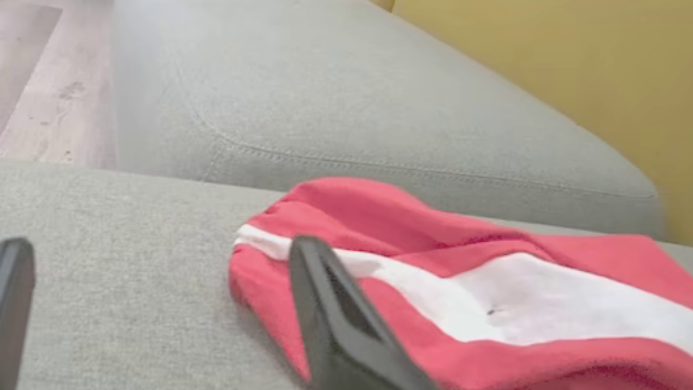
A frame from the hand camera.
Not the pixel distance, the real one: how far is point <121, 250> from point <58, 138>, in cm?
105.4 cm
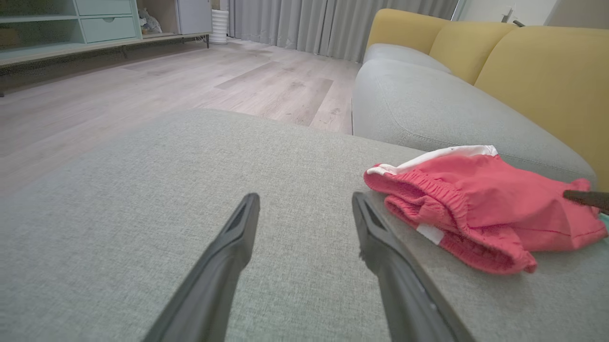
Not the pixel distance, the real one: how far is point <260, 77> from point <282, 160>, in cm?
188.7 cm
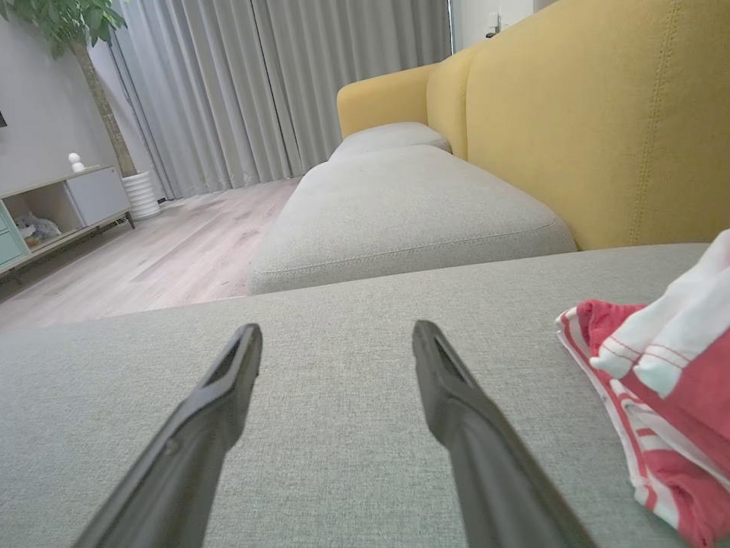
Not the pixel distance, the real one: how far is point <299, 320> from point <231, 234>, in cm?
196.3 cm
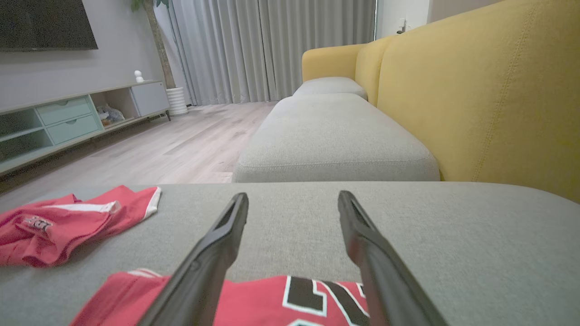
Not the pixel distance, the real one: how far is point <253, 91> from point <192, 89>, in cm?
103.3 cm
